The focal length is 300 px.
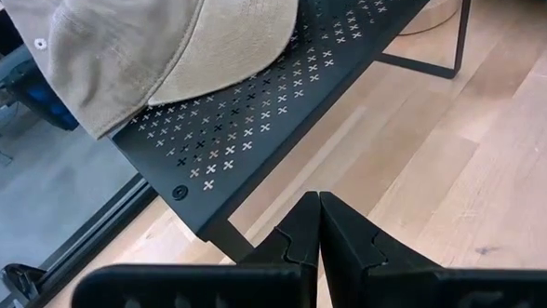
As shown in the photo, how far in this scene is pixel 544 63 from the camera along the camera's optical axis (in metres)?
0.32

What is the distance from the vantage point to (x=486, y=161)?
276mm

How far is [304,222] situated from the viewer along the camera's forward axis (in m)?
0.08

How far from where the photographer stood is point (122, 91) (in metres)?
0.25

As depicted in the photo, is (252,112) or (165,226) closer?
(252,112)

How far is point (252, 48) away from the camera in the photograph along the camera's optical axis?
228mm

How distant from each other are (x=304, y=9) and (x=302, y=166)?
0.17 meters

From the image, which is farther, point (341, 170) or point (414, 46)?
point (414, 46)

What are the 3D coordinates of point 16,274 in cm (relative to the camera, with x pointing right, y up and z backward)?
(-30.3, -14.2, -36.0)

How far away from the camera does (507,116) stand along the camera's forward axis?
0.30 m

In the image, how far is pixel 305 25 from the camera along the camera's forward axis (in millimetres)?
236

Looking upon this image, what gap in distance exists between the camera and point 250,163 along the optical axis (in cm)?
16.7

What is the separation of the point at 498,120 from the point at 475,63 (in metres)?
0.09

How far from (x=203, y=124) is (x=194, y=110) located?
21mm

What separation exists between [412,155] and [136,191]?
1.121 feet

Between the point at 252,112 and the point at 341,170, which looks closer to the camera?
the point at 252,112

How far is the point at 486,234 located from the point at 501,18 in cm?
30.8

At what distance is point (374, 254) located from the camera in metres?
0.06

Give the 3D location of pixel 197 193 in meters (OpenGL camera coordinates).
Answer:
(-0.042, -0.022, -0.168)

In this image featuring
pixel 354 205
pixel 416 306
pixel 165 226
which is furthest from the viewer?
pixel 165 226

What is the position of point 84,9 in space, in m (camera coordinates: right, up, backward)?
(-0.148, 0.113, -0.240)

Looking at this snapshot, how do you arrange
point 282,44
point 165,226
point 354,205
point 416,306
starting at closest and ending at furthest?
point 416,306 < point 282,44 < point 354,205 < point 165,226

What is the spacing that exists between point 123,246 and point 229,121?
0.850 ft
